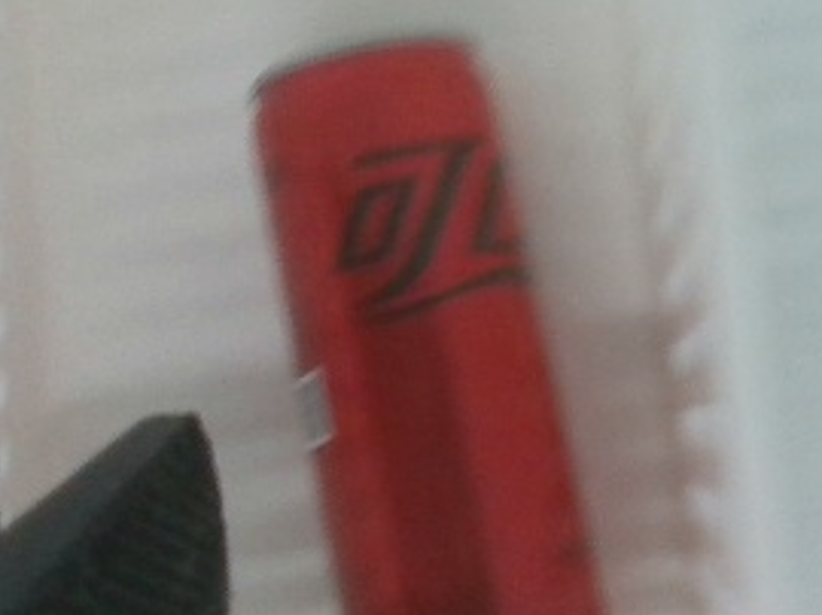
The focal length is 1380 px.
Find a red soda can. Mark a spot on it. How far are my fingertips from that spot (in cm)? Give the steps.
Where the fingertips would meet: pixel (654, 511), depth: about 11.9 cm
Red soda can: pixel (464, 552), depth: about 25.3 cm
Ahead = object depth - fingertip depth = 25.3 - 11.9 = 13.4 cm
Right of the fingertips: about -3.0 cm
Down from the fingertips: about 4.2 cm
Distance = sqrt(ahead^2 + right^2 + down^2) = sqrt(13.4^2 + (-3.0)^2 + 4.2^2) = 14.4 cm
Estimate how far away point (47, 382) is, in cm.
32.2
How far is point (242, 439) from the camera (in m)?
0.316
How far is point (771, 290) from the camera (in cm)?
33.9
